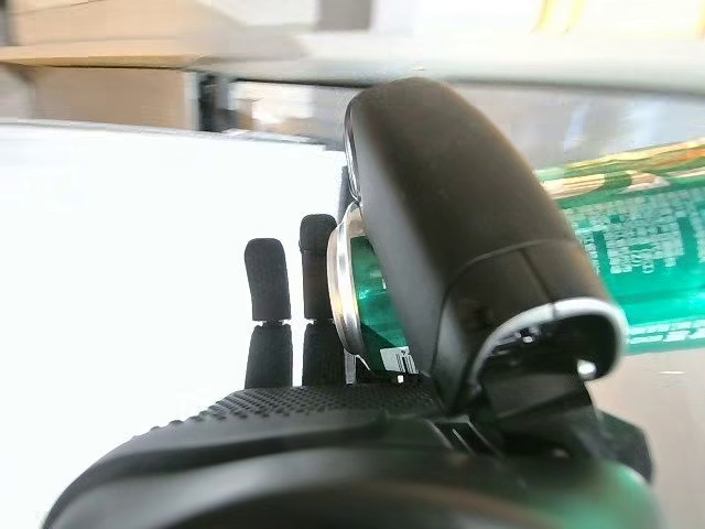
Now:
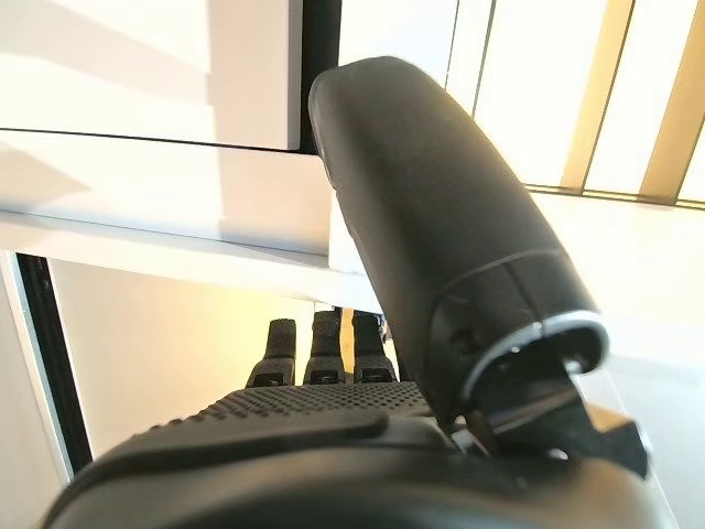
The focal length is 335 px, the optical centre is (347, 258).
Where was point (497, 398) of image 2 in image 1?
on the gripper
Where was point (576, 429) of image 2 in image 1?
on the gripper
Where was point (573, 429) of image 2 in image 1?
on the gripper
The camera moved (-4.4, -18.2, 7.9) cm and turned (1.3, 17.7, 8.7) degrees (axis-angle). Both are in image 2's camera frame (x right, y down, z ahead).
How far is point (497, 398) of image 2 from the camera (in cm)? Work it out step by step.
Match in image 1: it moves with the camera, so can't triangulate
Depth by eye ≈ 5.0 cm
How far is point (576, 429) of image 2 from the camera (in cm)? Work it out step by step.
Match in image 1: it moves with the camera, so can't triangulate
Depth by eye ≈ 4.8 cm
